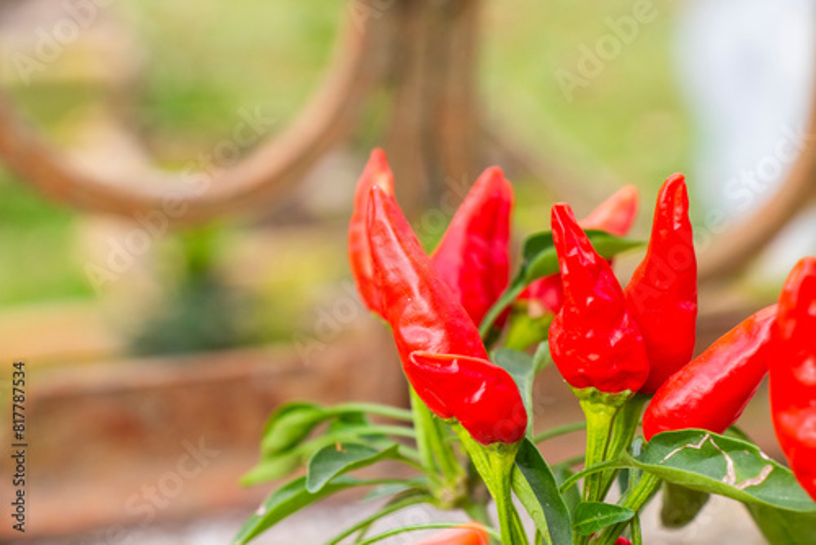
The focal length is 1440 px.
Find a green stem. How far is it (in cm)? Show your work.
Location: (436, 452)
Opposite edges: (412, 389), (454, 503)
Size in pixels = √((454 − 412)² + (503 − 389)²) = 121 px
True size ≈ 2.3 cm
Depth = focal length × true size ÷ size in pixels = 1440 × 2.3 ÷ 121 = 27.4 cm
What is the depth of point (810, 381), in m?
0.22
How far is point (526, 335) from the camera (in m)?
0.29
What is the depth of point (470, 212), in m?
0.28
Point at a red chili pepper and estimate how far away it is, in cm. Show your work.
Location: (438, 335)
Opposite edges: (372, 188), (500, 439)
Size in pixels = √((500 − 372)² + (439 − 188)²) = 282 px
True size ≈ 4.8 cm
Depth = focal length × true size ÷ size in pixels = 1440 × 4.8 ÷ 282 = 24.5 cm
